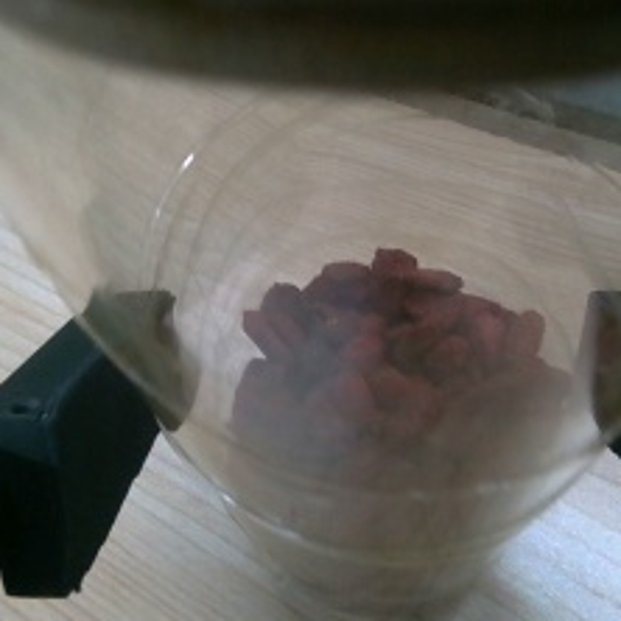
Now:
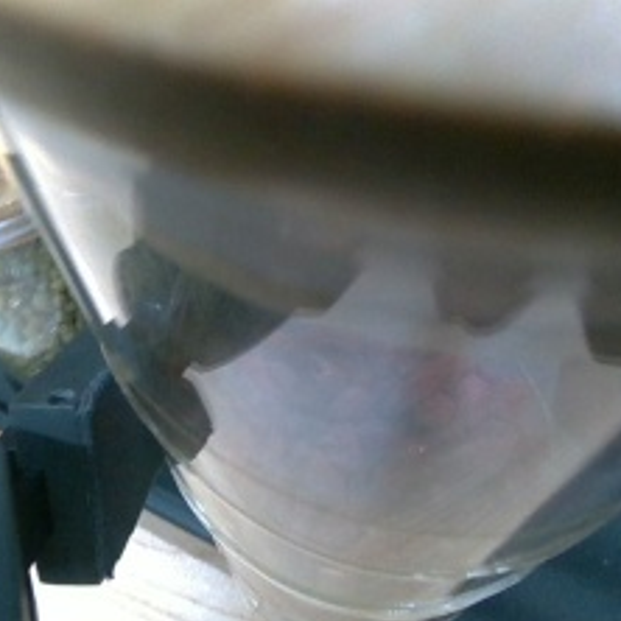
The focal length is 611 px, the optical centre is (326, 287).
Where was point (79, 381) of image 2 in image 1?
on the gripper
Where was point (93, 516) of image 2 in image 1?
on the gripper
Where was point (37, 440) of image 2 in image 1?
on the gripper
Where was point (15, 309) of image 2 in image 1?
out of view
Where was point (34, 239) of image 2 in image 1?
out of view
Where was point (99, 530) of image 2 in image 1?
on the gripper
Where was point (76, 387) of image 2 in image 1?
on the gripper
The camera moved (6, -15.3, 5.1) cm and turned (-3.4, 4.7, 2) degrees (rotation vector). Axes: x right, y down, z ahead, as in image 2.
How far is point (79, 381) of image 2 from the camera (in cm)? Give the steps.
In image 1: it moves with the camera, so can't triangulate
Depth ~ 7.2 cm
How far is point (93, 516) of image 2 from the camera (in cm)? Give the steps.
In image 1: it moves with the camera, so can't triangulate
Depth ~ 7.1 cm
